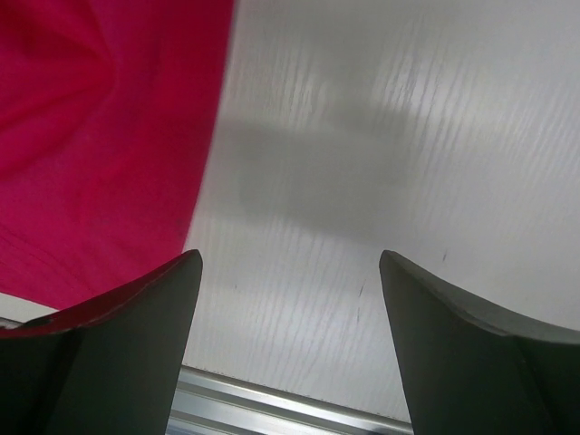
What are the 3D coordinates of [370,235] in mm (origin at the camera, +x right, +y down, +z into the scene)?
(41, 10, 189)

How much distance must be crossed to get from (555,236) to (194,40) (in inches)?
7.85

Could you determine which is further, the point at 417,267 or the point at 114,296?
the point at 417,267

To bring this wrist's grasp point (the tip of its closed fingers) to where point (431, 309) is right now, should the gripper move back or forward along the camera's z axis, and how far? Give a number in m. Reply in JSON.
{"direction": "back", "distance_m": 0.052}

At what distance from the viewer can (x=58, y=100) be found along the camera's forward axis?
0.179 metres

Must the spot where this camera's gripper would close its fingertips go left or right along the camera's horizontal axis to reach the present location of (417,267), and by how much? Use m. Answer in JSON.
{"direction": "right", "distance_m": 0.044}

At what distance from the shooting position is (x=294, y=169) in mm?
182

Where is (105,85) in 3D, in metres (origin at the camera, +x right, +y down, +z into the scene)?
(-0.092, -0.064, 0.175)

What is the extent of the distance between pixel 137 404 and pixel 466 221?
16.3cm

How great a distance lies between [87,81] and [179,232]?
0.087 m

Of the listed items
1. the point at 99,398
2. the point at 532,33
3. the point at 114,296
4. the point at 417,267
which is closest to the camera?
the point at 99,398

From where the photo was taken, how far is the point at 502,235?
0.182m

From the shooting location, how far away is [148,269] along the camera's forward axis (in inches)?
8.21

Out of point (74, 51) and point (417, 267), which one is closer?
point (417, 267)

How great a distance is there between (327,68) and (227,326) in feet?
0.523

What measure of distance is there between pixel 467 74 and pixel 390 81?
0.109 feet

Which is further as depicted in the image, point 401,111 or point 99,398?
point 401,111

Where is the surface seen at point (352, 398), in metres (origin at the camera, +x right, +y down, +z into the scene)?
(0.039, 0.119, 0.231)

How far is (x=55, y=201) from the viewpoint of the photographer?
0.201m

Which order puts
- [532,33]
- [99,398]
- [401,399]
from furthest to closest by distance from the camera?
1. [401,399]
2. [532,33]
3. [99,398]

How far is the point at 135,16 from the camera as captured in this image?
6.38 inches

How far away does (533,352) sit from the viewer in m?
0.056

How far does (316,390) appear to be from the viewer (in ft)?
0.764

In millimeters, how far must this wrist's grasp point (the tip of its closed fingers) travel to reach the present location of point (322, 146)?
60

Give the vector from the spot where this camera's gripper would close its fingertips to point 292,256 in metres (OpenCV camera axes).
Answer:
(0.001, 0.005, 0.051)

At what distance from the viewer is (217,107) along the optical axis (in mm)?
174

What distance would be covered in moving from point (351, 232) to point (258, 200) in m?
0.052
